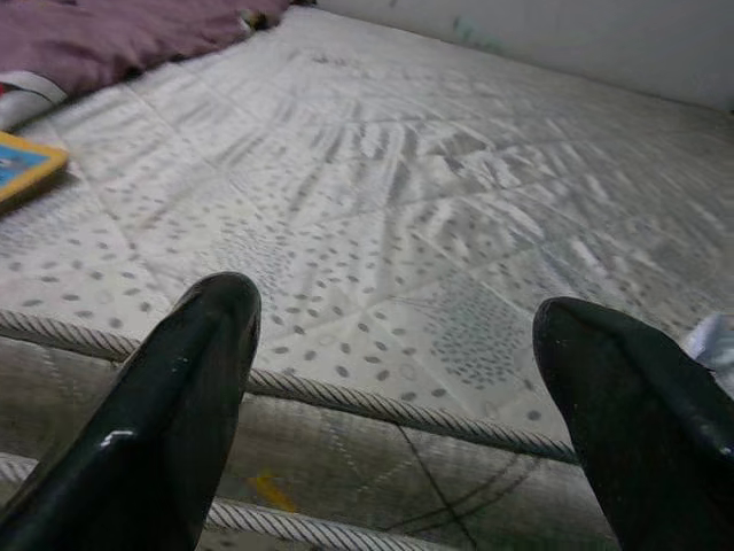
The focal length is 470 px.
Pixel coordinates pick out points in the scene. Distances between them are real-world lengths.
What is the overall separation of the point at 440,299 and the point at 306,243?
10.3 centimetres

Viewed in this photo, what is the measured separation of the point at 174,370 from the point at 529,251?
1.206ft

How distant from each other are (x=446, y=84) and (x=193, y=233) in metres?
0.678

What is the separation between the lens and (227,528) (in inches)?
9.18

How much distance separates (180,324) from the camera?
7.4cm

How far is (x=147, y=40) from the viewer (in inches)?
22.56

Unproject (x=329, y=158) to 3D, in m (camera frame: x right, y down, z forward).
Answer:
(-0.041, -0.116, 0.465)

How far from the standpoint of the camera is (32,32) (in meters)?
0.499

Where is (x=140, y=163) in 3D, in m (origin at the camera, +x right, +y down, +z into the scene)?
(-0.189, -0.092, 0.380)

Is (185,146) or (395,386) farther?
(185,146)

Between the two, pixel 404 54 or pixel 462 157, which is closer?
pixel 462 157

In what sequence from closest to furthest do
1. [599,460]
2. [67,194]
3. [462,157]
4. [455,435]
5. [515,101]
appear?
[599,460] < [455,435] < [67,194] < [462,157] < [515,101]

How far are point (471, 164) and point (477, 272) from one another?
0.750 feet

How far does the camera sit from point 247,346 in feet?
0.302

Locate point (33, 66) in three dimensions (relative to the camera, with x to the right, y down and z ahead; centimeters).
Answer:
(-29.8, -18.5, 41.2)

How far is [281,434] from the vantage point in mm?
223

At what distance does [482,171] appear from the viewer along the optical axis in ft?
1.728

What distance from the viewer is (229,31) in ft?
2.536

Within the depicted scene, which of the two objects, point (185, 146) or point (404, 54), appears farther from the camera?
point (404, 54)

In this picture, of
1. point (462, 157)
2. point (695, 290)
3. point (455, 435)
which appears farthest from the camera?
point (462, 157)

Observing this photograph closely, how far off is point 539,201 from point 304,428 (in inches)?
14.61

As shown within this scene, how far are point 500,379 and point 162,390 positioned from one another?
230 millimetres

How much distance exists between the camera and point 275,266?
0.305 metres
